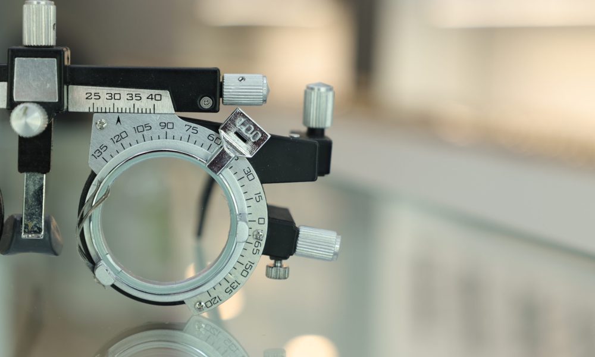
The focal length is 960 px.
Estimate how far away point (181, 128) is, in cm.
23.2
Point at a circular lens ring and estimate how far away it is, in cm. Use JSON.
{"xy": [187, 285], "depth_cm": 23.6}
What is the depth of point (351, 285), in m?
0.267
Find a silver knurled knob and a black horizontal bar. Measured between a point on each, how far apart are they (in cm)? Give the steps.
Silver knurled knob: at (318, 243), depth ≈ 24.4 cm
Black horizontal bar: at (155, 80), depth ≈ 23.1 cm
Difference in the image plane ≈ 5.6 cm
Depth difference = 24.4 - 23.1 = 1.3 cm
Straight-line distance = √(difference in the image plane² + depth difference²) = √(5.6² + 1.3²) = 5.7 cm
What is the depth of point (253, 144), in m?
0.234
